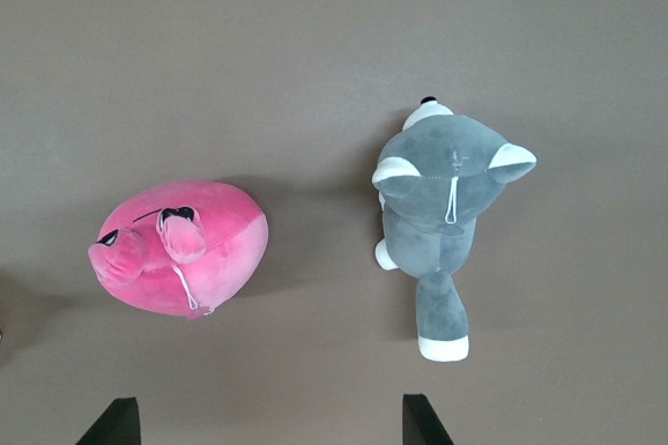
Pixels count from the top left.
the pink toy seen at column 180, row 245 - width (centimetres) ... 16.6
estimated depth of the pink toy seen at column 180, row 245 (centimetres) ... 37.1
